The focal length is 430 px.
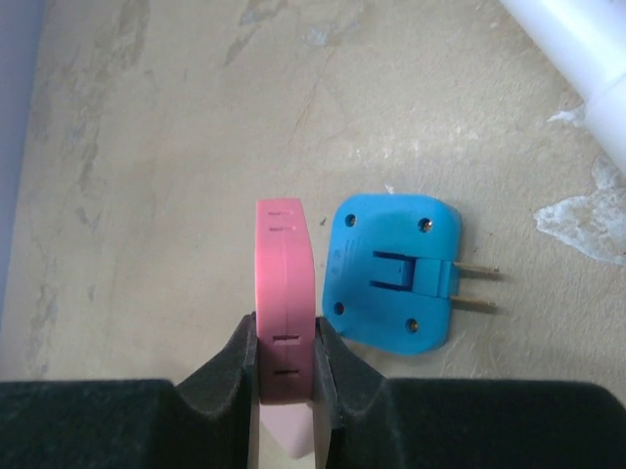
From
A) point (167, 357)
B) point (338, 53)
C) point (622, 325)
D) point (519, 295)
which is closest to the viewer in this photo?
point (622, 325)

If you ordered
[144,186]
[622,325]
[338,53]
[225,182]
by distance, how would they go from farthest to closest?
[144,186] → [225,182] → [338,53] → [622,325]

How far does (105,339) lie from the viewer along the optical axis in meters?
0.38

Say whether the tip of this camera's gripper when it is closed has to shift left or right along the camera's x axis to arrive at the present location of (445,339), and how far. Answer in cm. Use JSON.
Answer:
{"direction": "right", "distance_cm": 6.2}

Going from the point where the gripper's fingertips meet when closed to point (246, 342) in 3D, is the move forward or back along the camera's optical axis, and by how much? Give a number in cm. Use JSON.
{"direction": "back", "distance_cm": 3.7}

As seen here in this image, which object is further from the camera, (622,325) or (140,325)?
(140,325)

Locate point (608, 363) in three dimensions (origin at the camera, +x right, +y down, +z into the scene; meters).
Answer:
(0.095, 0.042, 0.139)

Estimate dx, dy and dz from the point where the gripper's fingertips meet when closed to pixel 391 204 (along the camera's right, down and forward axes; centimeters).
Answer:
(4.1, -4.1, 3.3)

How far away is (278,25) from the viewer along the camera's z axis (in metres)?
0.27

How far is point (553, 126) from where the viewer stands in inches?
6.21

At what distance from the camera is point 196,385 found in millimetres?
78

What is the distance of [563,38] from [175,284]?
0.27 meters

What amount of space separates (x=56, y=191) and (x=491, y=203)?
0.53m

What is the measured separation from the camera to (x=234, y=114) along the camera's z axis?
28.8 centimetres

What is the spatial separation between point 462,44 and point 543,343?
126 millimetres

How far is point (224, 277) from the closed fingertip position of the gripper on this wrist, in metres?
0.14

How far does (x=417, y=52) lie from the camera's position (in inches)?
7.85

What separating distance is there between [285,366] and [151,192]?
0.30 meters

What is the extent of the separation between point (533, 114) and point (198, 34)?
26.7 cm

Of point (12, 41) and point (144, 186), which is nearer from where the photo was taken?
point (144, 186)

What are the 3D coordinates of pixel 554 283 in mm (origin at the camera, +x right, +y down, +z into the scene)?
(85, 17, 152)

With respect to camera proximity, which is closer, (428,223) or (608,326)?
(608,326)

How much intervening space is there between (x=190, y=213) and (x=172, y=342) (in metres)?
0.10

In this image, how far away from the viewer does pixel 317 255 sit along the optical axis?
225mm

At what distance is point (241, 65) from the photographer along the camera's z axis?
0.949 feet

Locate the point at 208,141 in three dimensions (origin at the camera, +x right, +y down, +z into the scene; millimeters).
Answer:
(-76, -68, 305)

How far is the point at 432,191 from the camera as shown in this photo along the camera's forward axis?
186 millimetres
